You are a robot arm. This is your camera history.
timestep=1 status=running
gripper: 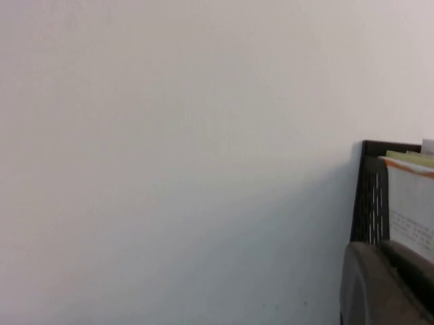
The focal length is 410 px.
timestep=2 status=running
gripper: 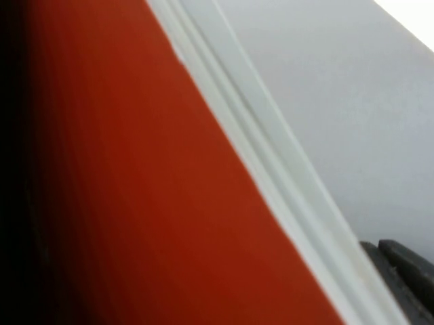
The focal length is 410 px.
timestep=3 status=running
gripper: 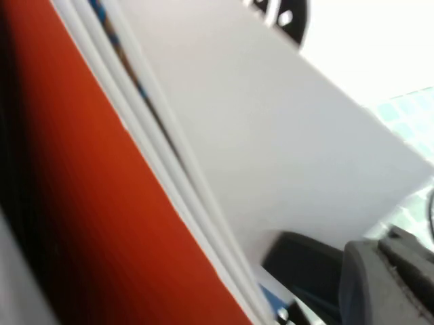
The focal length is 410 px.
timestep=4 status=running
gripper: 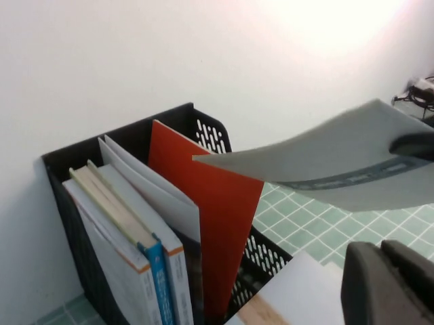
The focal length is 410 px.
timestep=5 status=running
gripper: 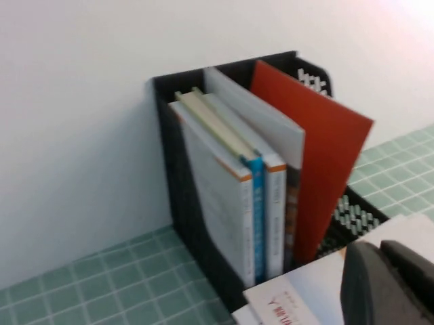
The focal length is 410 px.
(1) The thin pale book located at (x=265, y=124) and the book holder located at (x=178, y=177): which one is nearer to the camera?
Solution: The thin pale book
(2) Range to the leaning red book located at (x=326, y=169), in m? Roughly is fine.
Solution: 0.54 m
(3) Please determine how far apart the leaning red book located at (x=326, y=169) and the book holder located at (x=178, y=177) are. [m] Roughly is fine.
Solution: 0.21 m
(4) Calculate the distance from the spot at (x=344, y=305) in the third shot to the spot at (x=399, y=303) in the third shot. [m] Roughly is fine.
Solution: 0.03 m
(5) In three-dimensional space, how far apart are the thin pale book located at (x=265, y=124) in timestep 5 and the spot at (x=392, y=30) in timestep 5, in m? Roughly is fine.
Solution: 0.45 m
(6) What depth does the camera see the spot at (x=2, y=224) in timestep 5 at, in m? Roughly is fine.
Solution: 0.58 m
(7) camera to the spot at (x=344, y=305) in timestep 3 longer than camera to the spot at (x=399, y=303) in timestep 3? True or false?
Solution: True
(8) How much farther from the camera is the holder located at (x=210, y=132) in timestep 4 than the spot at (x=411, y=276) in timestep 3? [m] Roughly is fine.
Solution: 0.57 m
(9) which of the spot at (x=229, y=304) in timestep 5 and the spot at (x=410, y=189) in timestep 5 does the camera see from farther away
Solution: The spot at (x=410, y=189) in timestep 5
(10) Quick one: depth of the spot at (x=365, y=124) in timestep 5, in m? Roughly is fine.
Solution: 0.48 m
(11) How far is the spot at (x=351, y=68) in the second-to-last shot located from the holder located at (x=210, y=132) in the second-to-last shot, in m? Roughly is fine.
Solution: 0.49 m
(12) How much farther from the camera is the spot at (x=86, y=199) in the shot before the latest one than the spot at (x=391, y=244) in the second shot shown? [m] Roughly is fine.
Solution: 0.38 m
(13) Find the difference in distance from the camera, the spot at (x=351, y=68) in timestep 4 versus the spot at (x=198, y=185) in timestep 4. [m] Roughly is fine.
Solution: 0.41 m
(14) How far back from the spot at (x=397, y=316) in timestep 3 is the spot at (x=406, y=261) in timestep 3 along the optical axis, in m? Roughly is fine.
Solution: 0.02 m
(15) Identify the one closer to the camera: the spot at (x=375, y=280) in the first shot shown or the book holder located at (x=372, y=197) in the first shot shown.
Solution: The spot at (x=375, y=280) in the first shot shown
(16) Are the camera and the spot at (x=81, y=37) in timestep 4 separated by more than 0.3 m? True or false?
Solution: True
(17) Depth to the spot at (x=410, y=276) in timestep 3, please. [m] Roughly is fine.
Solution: 0.10 m
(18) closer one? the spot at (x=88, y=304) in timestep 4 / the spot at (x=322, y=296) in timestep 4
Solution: The spot at (x=322, y=296) in timestep 4
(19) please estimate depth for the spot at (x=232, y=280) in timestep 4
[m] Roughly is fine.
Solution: 0.56 m
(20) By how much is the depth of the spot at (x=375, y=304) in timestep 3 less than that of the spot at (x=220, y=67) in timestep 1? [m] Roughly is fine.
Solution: 0.47 m
